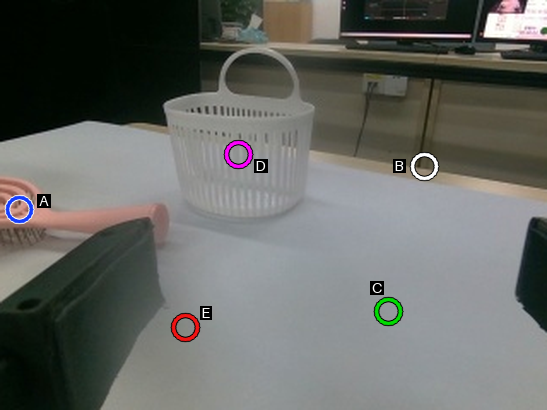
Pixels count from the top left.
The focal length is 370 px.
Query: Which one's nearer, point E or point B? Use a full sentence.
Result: Of point E and point B, the camera is closer to point E.
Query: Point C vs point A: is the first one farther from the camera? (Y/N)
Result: N
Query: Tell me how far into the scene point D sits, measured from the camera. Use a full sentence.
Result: The camera sees point D at a depth of 309mm.
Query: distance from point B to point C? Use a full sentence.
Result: The actual distance between point B and point C is close to 1389mm.
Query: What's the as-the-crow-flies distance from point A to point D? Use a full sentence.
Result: The estimated distance from point D to point A is 176mm.
